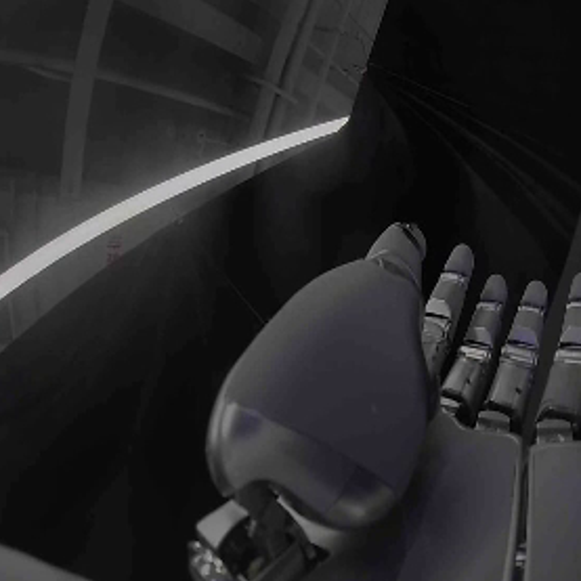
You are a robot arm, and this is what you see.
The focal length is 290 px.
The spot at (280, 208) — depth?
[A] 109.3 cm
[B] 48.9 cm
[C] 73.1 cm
A
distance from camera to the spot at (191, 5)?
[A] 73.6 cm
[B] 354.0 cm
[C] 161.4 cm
C
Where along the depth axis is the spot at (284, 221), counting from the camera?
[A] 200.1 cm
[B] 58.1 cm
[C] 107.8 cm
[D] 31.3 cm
C
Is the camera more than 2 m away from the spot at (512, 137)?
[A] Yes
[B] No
B
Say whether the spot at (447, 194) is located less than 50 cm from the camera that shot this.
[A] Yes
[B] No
B
